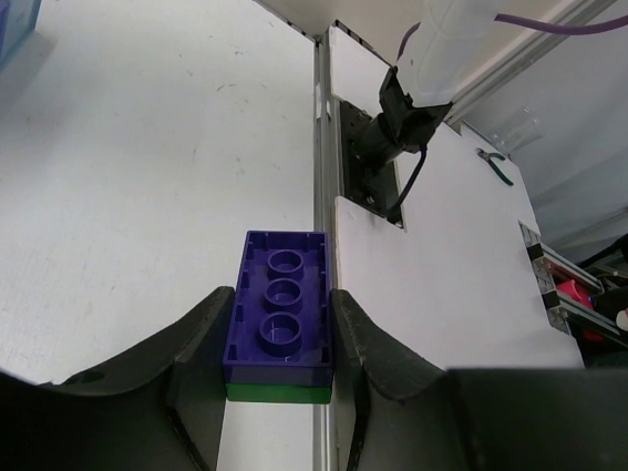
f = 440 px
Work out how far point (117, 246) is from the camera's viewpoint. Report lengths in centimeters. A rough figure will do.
~35 cm
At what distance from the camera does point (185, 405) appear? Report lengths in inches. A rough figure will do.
~3 in
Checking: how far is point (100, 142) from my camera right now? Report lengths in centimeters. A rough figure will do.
~39 cm
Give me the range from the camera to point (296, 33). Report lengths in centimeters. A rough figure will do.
~71 cm
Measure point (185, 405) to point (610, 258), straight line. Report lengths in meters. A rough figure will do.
~2.57 m
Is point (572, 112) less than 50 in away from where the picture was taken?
Yes
